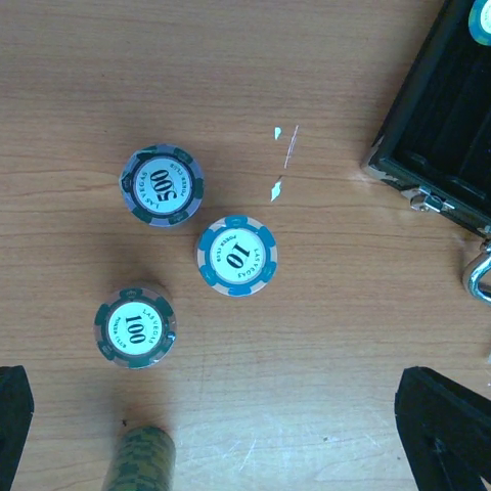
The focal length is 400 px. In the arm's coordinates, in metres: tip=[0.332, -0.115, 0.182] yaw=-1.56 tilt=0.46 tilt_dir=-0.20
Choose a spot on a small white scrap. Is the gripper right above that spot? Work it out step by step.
Small white scrap: at (277, 186)
Spot straight below the gripper: (187, 303)
Gap right in the picture ~ 0.059 m
Gap up in the picture ~ 0.077 m
Picture right, in the arm's axes = (cos(yaw), sin(yaw)) = (cos(-1.56), sin(-1.56)) = (0.011, -1.000)
Picture up, in the arm's axes = (-sin(yaw), cos(yaw)) = (1.000, 0.011)
Move = gap right * picture right + gap up * picture up = 0.059 * (0.011, -1.000) + 0.077 * (1.000, 0.011) = (0.078, -0.058) m
Target = tip + move = (0.332, -0.115) + (0.078, -0.058) = (0.410, -0.173) m
Distance to move = sqrt(0.078**2 + (-0.058)**2) = 0.097 m
Lined up (within 0.02 m)? 0.097 >= 0.02, so no
